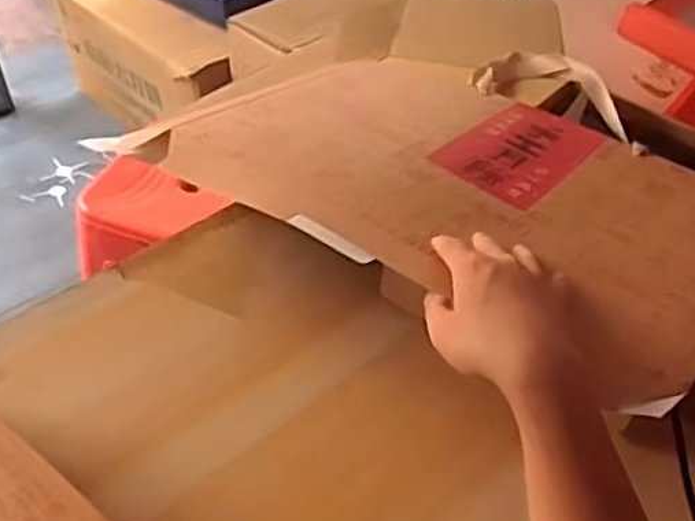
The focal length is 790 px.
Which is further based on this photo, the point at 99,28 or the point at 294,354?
the point at 99,28

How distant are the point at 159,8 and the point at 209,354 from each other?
1.558 meters

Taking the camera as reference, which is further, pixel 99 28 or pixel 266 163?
pixel 99 28

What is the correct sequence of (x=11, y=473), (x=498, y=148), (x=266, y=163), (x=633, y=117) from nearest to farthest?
(x=11, y=473) < (x=266, y=163) < (x=498, y=148) < (x=633, y=117)

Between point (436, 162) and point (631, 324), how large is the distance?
24.3cm

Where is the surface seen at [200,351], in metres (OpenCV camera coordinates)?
(-0.129, 0.082, 0.710)

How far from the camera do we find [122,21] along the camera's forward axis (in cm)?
208.5

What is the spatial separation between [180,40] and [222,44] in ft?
0.434

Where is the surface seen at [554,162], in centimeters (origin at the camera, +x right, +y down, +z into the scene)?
(19.7, -9.2, 75.6)

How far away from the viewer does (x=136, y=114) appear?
215.8 centimetres

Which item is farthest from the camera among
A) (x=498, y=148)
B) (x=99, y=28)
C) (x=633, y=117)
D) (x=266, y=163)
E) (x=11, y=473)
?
(x=99, y=28)

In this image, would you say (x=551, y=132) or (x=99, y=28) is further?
(x=99, y=28)

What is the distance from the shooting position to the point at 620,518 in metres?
0.456

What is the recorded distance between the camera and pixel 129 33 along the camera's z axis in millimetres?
2025

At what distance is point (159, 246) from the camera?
0.792 metres

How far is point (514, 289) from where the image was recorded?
0.506 meters

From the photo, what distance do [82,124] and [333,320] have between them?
73.10 inches

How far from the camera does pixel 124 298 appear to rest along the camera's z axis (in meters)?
0.741

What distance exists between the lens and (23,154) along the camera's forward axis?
2278 millimetres

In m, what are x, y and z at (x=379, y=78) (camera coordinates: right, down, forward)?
(0.036, -0.193, 0.886)

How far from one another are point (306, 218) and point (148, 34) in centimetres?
154.4

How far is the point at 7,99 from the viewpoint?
88.52 inches

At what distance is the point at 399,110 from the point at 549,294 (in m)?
0.346
